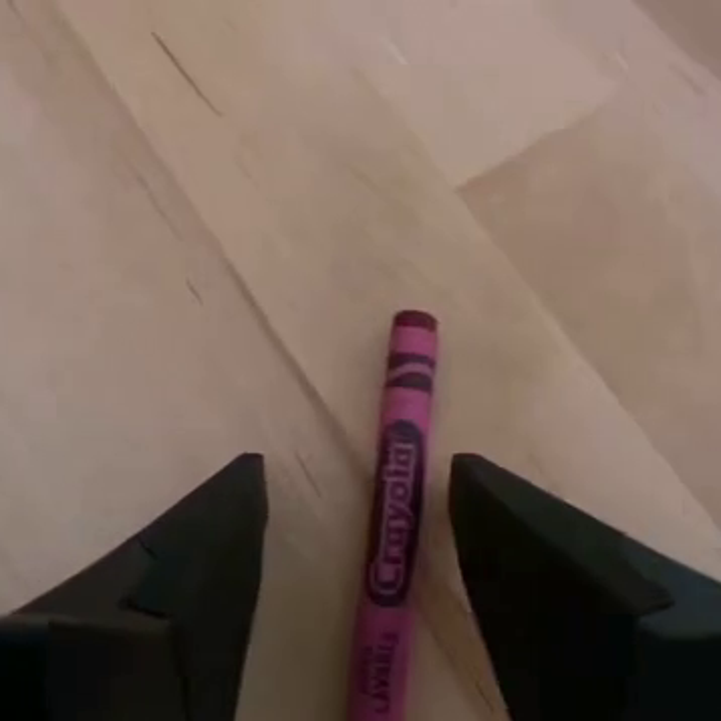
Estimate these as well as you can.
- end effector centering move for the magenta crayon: 0.001 metres to the right / 0.016 metres down
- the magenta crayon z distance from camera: 0.095 metres
